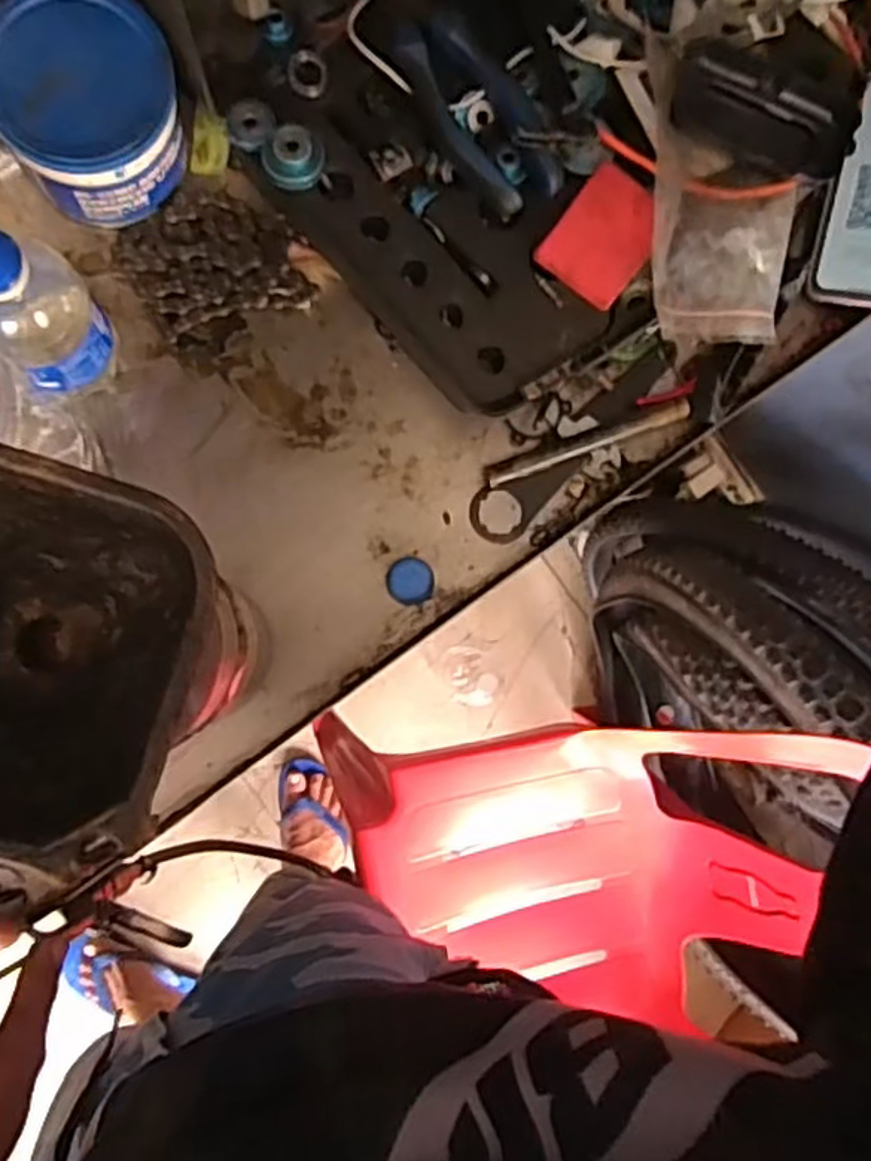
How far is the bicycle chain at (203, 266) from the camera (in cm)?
56.6
